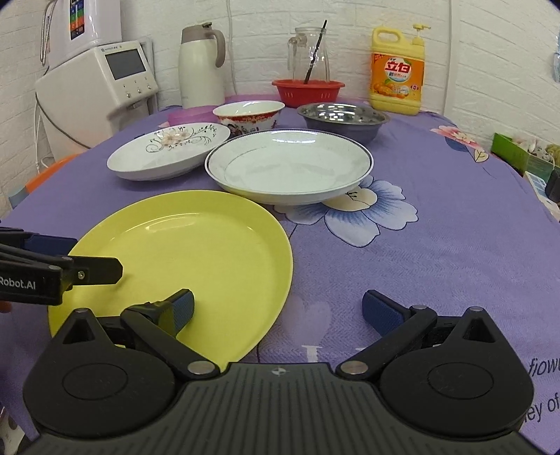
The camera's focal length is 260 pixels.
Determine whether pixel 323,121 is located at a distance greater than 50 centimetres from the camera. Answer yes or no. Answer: no
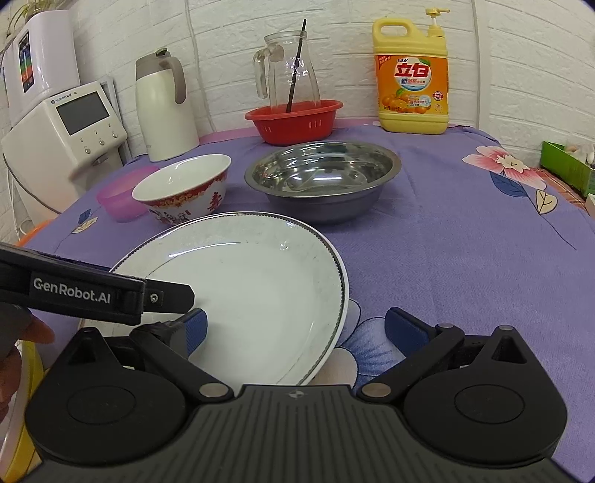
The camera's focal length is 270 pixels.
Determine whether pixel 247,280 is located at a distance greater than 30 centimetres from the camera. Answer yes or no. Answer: no
